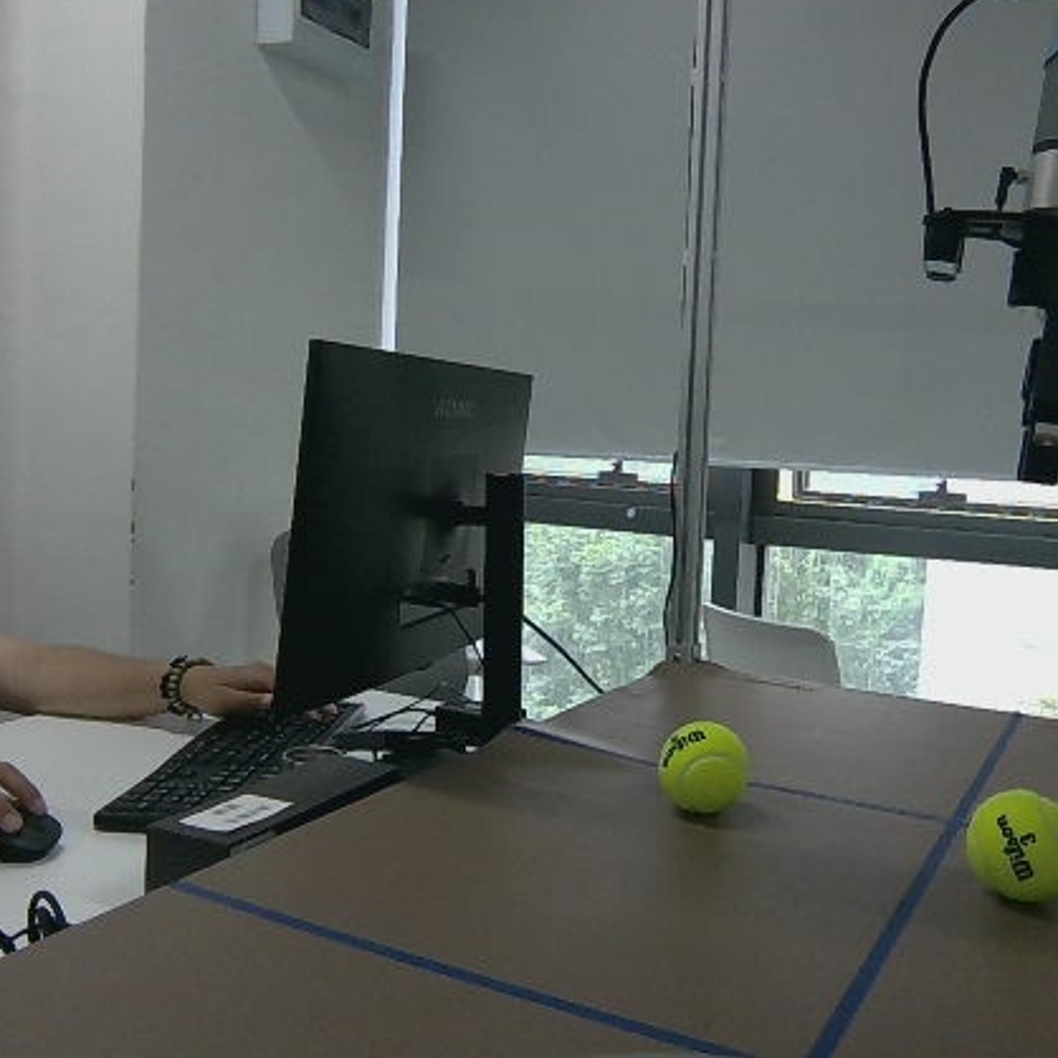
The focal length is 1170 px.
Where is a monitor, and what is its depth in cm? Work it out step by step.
Pixel: (406, 497)
Endpoints: (398, 686), (430, 361)
Apparent span = sqrt((430 - 398)**2 + (686 - 361)**2) = 327 px
Actual span ~ 32.0 cm
Distance = focal length * actual span / apparent span = 1170 * 32.0 / 327 = 114.5 cm
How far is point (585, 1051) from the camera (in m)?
0.55
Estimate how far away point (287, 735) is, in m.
1.31
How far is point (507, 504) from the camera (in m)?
1.18
